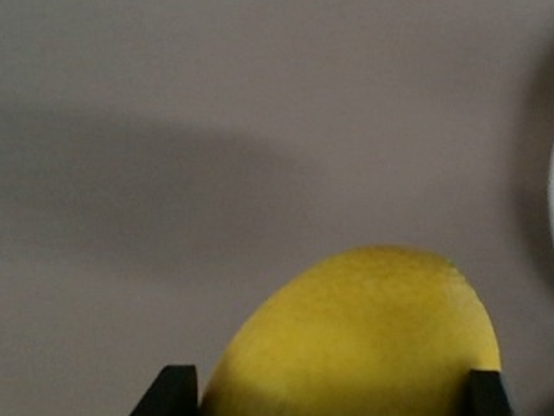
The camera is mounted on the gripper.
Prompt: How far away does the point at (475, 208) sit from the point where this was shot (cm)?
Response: approx. 31.1 cm

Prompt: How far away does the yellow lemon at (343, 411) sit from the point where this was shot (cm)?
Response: approx. 13.9 cm

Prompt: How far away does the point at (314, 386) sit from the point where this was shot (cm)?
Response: approx. 14.2 cm

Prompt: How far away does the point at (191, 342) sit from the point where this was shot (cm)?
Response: approx. 34.4 cm

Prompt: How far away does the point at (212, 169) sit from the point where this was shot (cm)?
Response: approx. 31.6 cm

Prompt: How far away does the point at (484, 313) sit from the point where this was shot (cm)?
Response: approx. 16.4 cm

